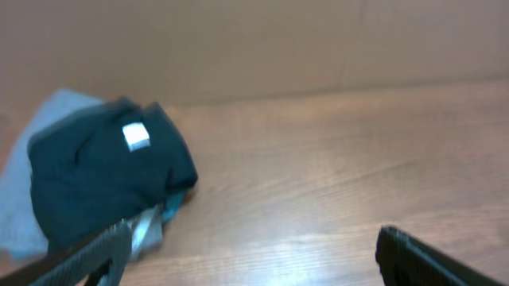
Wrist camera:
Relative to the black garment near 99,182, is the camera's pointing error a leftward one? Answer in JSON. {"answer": "no"}
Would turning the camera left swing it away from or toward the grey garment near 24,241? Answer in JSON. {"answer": "toward"}
